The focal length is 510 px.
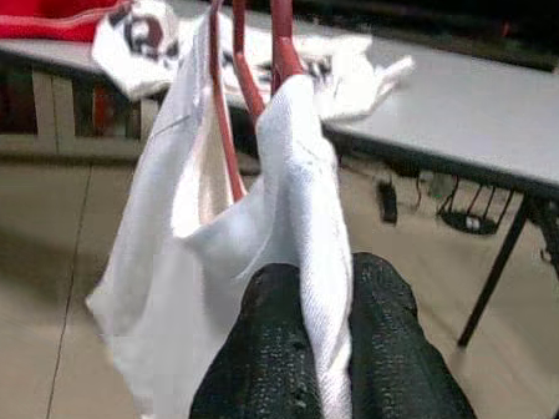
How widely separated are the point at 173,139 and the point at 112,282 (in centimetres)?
13.0

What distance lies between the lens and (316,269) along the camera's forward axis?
0.234ft

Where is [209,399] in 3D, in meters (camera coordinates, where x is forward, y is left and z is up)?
(0.061, 0.009, -0.024)

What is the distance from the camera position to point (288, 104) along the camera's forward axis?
0.091 meters

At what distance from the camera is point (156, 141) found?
282mm

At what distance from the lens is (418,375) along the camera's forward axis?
0.060 metres

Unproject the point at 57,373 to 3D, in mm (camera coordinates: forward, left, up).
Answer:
(1039, 468, -346)

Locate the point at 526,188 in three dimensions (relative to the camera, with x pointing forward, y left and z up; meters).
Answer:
(0.522, -0.255, 0.021)

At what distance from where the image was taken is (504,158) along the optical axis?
55.3 centimetres

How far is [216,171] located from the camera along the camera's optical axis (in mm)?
204

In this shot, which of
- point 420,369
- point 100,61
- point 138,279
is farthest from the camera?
point 100,61

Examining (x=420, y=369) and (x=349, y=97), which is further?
(x=349, y=97)

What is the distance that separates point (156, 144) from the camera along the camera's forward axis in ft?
0.923

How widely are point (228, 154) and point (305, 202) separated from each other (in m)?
0.132

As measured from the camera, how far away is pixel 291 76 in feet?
0.335

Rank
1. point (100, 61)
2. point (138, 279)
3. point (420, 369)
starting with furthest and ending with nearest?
1. point (100, 61)
2. point (138, 279)
3. point (420, 369)

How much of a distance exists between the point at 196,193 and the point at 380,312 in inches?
5.18

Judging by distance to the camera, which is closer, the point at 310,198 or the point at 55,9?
the point at 310,198

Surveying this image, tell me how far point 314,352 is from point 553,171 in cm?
55.6

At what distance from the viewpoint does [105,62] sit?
24.25 inches

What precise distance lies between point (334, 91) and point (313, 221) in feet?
1.926
